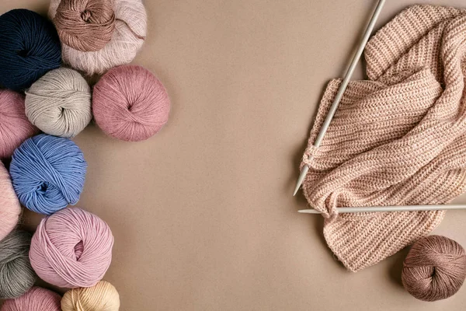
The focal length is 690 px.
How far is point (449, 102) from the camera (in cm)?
72.7
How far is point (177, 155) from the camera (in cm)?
80.1
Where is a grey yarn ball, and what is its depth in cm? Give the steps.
Location: (60, 103)
Opposite edges: (57, 135), (62, 68)
Apparent size = sqrt((62 - 57)^2 + (135 - 68)^2) = 67 px
True size ≈ 7.4 cm
Distance from the camera = focal length * true size / apparent size = 690 * 7.4 / 67 = 76.2 cm
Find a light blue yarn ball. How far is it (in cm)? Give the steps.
Location: (48, 173)
Opposite edges: (45, 214), (50, 135)
Apparent size = sqrt((50 - 45)^2 + (214 - 135)^2) = 79 px
True size ≈ 8.6 cm
Distance from the camera = focal length * true size / apparent size = 690 * 8.6 / 79 = 75.1 cm
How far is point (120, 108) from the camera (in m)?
0.746
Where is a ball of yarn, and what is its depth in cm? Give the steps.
Location: (71, 249)
Opposite edges: (31, 261), (113, 235)
Apparent size = sqrt((113 - 31)^2 + (261 - 235)^2) = 86 px
True size ≈ 9.3 cm
Distance from the camera = focal length * true size / apparent size = 690 * 9.3 / 86 = 74.6 cm
